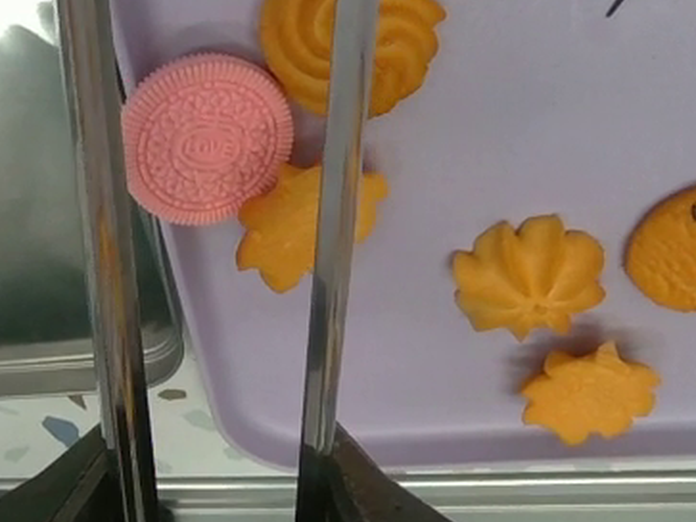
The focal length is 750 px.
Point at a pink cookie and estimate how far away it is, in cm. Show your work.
Location: (208, 119)
Opposite edges: (208, 54), (208, 223)
Size in pixels = 223 - 54 = 169 px
Physical size ≈ 4.3 cm
Distance = focal length * physical size / size in pixels = 750 * 4.3 / 169 = 19.1 cm
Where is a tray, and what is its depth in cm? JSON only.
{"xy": [580, 114], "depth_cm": 18.5}
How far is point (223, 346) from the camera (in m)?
0.244
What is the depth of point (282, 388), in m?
0.259
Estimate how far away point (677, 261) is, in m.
0.206
